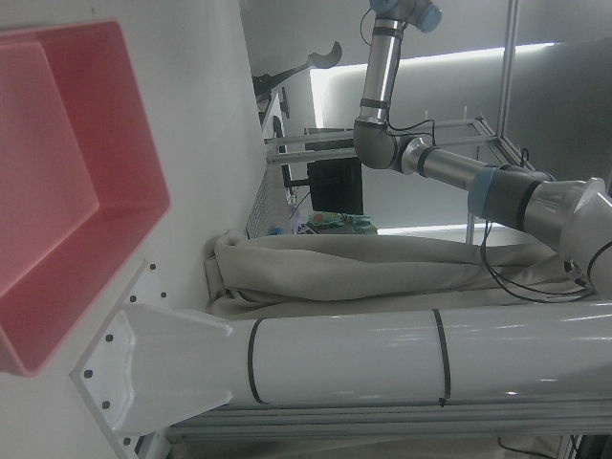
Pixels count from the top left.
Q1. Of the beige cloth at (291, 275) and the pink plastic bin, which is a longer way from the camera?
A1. The beige cloth.

